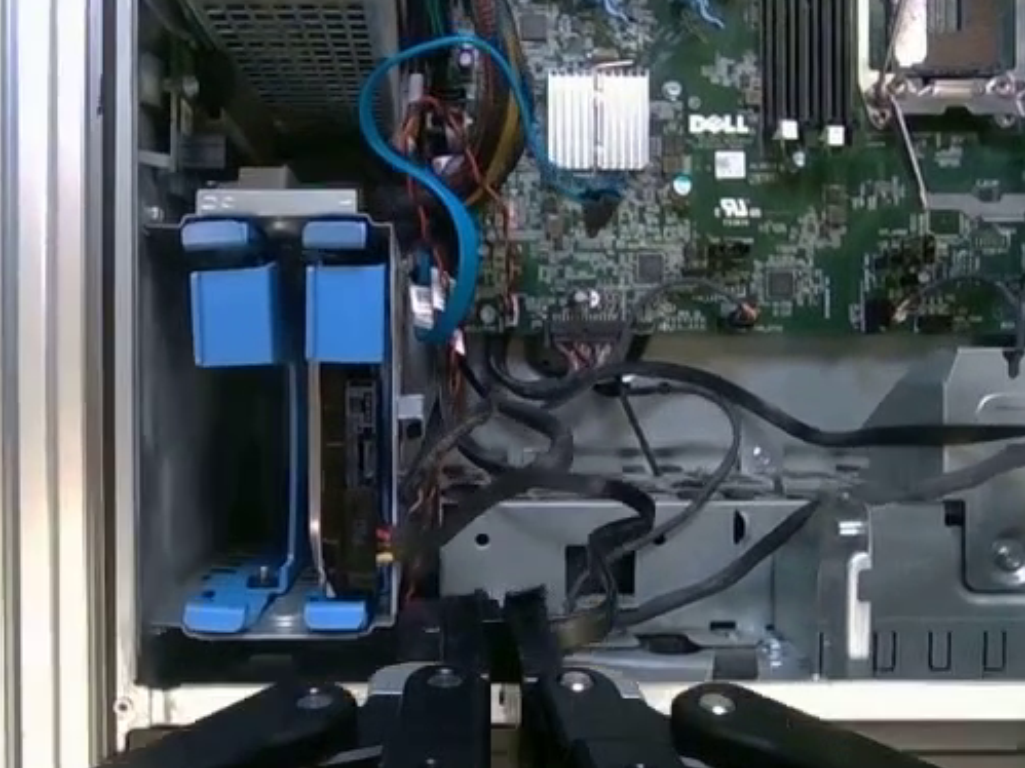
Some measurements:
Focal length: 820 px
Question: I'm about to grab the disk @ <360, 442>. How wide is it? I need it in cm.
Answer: The disk @ <360, 442>: about 1.7 cm.

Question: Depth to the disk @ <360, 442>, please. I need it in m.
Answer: I'd estimate 0.226 m.

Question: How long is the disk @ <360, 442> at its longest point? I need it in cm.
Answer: Around 6.3 cm, longest side.

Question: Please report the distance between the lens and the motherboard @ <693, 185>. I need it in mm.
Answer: 356 mm from the camera.

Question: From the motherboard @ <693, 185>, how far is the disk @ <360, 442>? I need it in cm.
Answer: Just about 21.4 cm.

